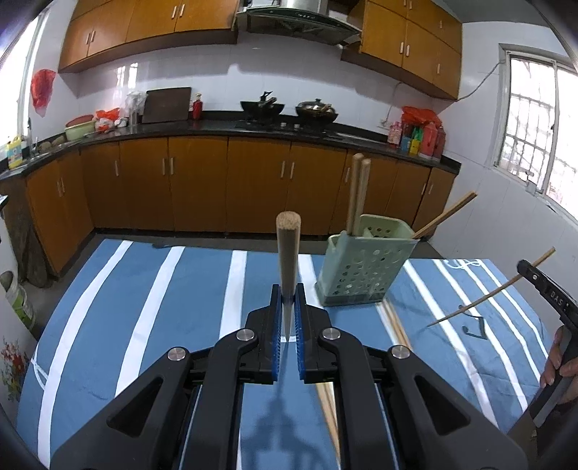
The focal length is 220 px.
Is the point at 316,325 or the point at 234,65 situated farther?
the point at 234,65

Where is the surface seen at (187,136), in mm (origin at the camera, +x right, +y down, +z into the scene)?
(-594, -582, 1129)

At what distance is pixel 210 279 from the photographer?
0.367 m

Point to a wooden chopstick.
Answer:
[288, 249]

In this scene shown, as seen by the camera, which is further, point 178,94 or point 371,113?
point 371,113

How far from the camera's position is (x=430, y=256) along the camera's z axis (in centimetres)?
172.4

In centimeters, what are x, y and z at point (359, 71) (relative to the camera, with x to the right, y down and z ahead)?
(63.0, -144.2, 151.4)

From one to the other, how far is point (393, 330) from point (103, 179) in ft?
5.737

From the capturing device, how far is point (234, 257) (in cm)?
42.6

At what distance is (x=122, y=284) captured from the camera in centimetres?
30.7

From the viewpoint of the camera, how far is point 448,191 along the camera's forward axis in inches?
64.81

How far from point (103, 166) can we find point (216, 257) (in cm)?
139.1

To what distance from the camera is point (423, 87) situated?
147.9 centimetres

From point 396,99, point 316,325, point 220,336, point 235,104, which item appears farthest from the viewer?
point 396,99

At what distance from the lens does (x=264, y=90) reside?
1.522 m

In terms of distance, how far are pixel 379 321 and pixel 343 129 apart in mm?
1836

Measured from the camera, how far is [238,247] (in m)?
1.492

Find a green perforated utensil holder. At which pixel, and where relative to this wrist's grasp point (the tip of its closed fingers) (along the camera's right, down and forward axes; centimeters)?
[361, 263], offset (10.6, 0.7, 18.0)

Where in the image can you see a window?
(538,119)

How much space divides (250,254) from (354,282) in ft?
0.700
